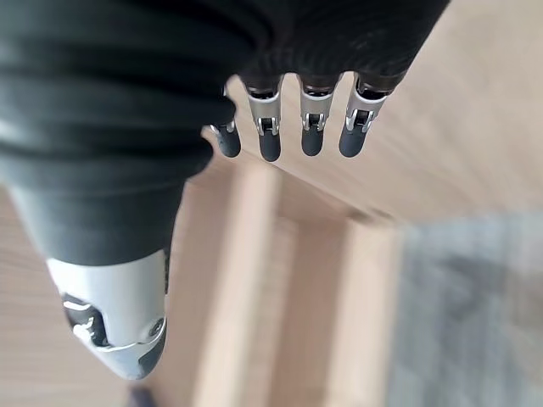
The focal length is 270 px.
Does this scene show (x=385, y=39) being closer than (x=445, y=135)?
Yes

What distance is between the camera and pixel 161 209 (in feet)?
0.211

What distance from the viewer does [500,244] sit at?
56.8 cm

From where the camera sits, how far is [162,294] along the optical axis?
7.9 cm

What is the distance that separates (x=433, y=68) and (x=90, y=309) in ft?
1.109

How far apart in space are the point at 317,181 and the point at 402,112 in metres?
0.220

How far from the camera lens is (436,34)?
0.231 meters

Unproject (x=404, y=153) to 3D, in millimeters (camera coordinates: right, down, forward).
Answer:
(219, -95, 396)

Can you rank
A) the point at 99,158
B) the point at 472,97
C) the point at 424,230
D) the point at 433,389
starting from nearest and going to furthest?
the point at 99,158 < the point at 472,97 < the point at 433,389 < the point at 424,230

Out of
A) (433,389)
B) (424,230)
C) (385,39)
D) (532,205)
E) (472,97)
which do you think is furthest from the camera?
(424,230)

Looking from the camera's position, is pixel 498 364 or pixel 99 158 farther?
pixel 498 364

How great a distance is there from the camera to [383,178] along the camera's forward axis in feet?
1.557

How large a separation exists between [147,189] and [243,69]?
4.1 cm

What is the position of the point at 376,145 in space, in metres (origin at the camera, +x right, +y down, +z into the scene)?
(0.174, -0.105, 0.389)

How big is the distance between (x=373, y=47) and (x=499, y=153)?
0.415 metres

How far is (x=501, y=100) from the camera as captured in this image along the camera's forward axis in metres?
0.283

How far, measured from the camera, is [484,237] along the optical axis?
0.592 m

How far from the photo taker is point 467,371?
554 mm

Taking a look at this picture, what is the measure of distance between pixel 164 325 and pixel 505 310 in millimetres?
715

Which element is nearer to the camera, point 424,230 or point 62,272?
point 62,272

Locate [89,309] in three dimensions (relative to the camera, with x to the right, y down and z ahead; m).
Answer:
(-0.042, 0.023, 0.067)

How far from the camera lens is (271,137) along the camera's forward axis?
0.575ft

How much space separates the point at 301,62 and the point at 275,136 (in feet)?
0.303
